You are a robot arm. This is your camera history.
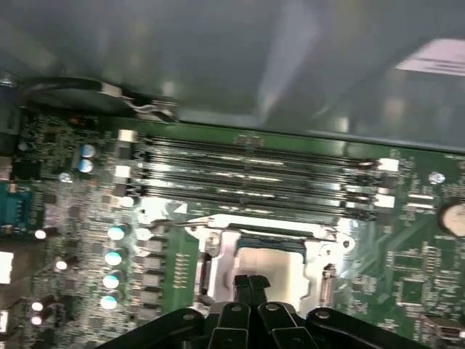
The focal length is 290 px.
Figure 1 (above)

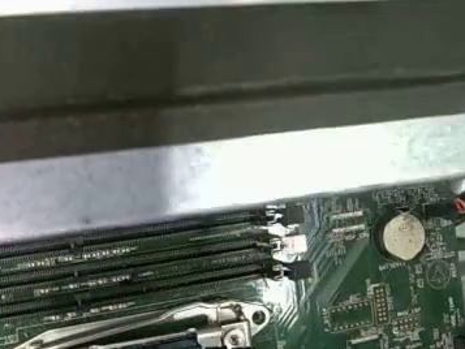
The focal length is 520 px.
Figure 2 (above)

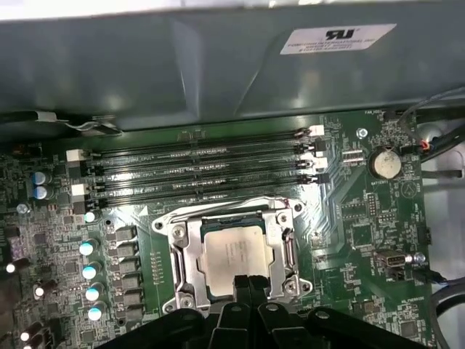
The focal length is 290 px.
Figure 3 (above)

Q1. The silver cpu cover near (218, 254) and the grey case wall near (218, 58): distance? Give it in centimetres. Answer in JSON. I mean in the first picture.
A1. {"value_cm": 11.7}

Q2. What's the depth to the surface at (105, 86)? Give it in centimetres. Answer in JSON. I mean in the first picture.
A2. {"value_cm": 13.1}

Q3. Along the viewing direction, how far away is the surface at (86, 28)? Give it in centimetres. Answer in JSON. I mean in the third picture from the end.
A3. {"value_cm": 8.0}

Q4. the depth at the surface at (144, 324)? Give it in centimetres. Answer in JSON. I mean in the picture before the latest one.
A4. {"value_cm": 18.9}

